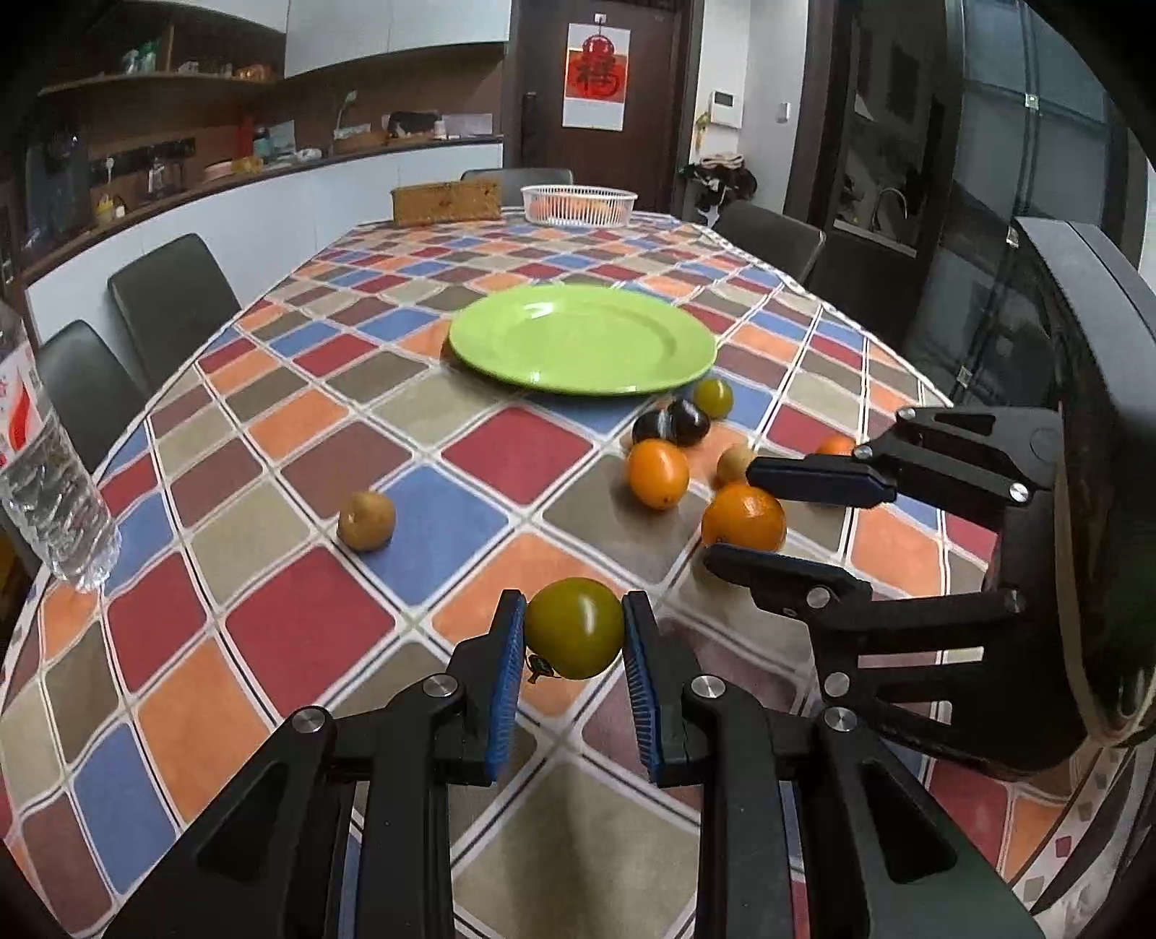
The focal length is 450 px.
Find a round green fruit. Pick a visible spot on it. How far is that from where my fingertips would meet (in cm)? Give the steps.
Where the fingertips would meet: at (572, 607), depth ≈ 13.1 cm
Round green fruit: at (574, 628), depth ≈ 11.0 cm
Ahead = object depth - fingertip depth = 11.0 - 13.1 = -2.1 cm
Right of the fingertips ≈ 0.0 cm
Down from the fingertips ≈ 0.0 cm
Distance = √(ahead² + right² + down²) = √((-2.1)² + 0.0² + 0.0²) = 2.1 cm
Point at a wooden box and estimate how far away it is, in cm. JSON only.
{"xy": [444, 200], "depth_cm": 81.6}
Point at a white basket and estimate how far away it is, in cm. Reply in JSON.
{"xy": [578, 202], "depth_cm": 77.7}
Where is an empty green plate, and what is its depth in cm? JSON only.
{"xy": [581, 339], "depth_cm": 36.3}
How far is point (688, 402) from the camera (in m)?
0.266
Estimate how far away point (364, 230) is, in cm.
84.9
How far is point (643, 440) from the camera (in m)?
0.249
